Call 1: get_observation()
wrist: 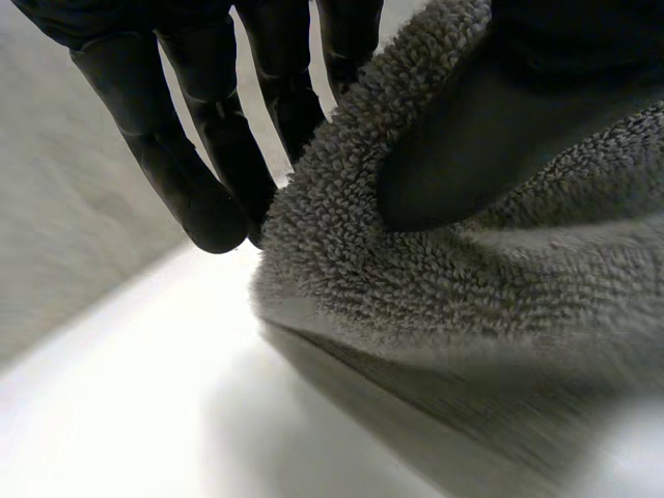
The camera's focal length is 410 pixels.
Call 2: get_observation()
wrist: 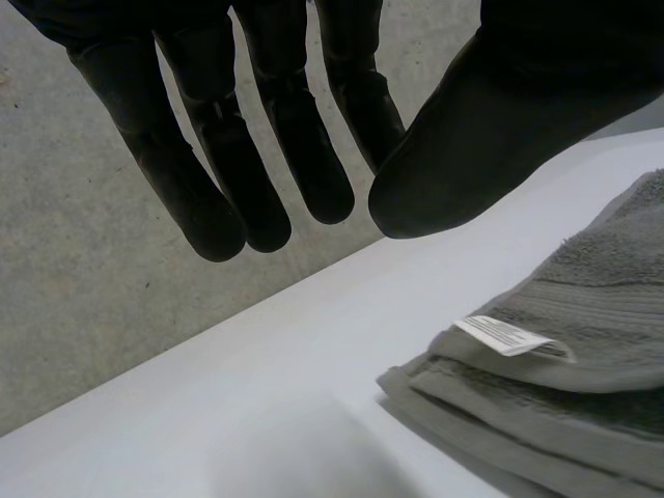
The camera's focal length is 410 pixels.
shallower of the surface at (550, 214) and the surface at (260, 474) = the surface at (260, 474)
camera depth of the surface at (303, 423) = 317 mm
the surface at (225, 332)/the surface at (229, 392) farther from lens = the surface at (225, 332)
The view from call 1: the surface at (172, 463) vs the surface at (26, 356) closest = the surface at (172, 463)
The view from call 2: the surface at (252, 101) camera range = 620 mm
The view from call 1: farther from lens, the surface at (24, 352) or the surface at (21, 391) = the surface at (24, 352)
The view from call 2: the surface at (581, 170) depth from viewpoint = 697 mm
